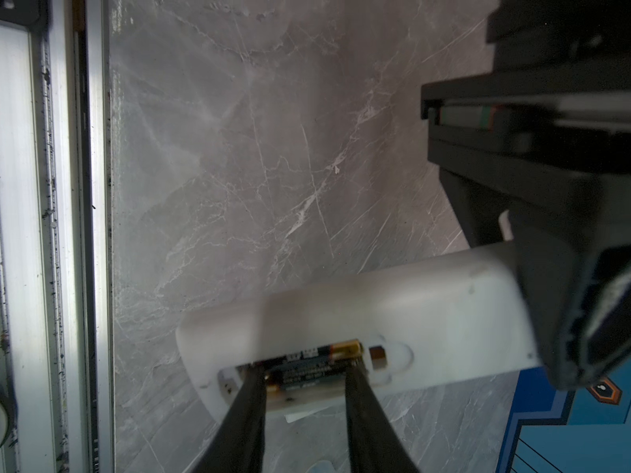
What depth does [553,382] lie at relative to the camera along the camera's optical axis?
0.324 feet

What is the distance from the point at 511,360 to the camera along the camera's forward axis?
0.325ft

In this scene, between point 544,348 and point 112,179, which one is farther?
point 112,179

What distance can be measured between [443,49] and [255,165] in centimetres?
26.4

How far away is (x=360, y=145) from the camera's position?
0.29 m

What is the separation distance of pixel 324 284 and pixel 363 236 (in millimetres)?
225

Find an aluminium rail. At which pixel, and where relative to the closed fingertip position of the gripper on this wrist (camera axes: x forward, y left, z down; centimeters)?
(23, 205), offset (8.5, 20.2, -6.8)

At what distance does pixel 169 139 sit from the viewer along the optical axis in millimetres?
209

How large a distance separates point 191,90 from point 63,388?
25.0 centimetres

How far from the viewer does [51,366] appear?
208 millimetres

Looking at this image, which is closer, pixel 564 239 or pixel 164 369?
pixel 564 239

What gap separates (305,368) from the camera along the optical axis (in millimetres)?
96

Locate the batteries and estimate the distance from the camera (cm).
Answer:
[316,365], 9.6 cm

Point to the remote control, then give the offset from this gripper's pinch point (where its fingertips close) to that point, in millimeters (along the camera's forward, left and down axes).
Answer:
(392, 306), offset (-8, -28, -26)

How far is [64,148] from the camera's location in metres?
0.18

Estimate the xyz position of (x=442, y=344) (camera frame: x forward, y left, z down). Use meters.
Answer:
(0.094, -0.044, 0.035)

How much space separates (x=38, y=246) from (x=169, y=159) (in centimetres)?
10.8

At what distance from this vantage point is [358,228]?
0.31 m

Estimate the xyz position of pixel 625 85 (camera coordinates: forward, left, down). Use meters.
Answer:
(0.044, -0.050, -0.023)

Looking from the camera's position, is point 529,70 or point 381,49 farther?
point 381,49
